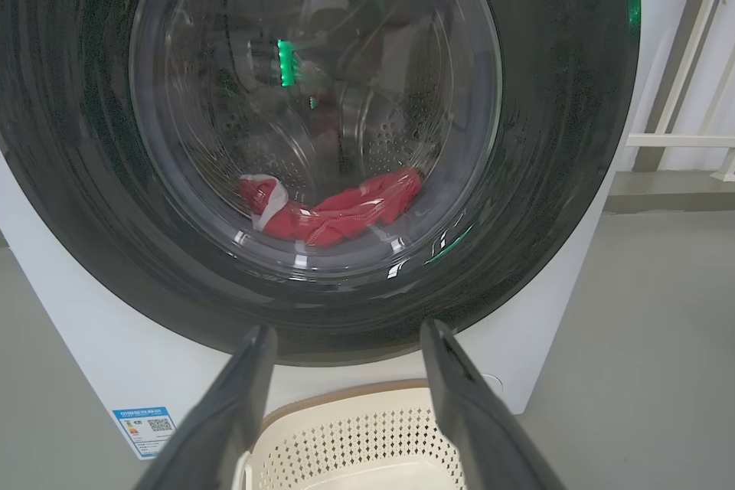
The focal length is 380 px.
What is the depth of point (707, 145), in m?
1.134
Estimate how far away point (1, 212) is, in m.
0.304
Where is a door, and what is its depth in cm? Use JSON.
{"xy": [62, 152], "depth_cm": 26.9}
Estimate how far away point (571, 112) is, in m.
0.294
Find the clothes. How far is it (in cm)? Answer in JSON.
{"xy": [330, 214], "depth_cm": 43.7}
